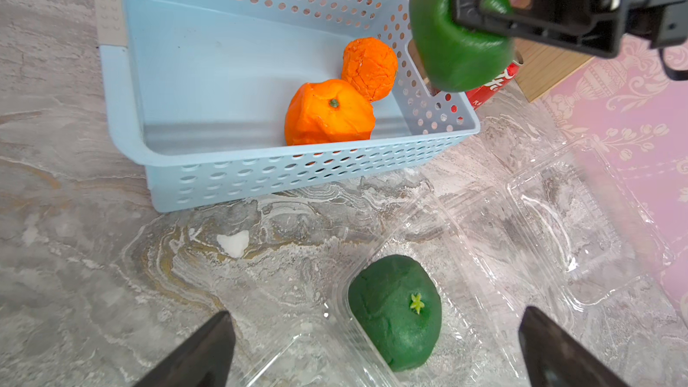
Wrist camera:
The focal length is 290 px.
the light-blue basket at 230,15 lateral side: left
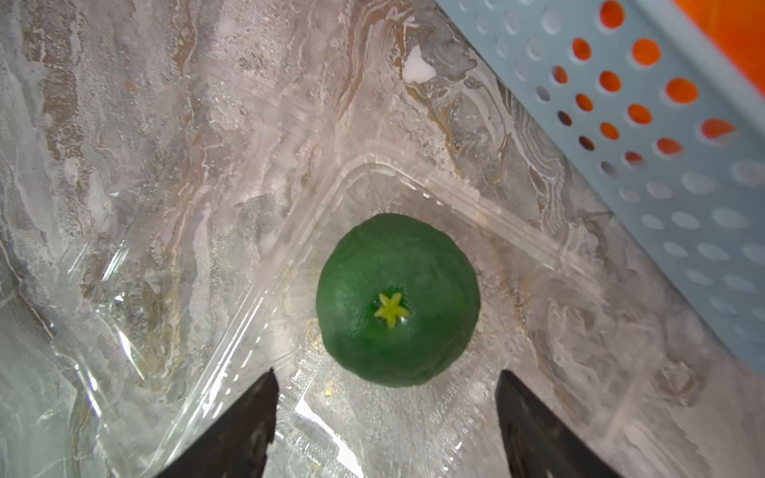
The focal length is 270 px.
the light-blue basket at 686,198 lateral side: right
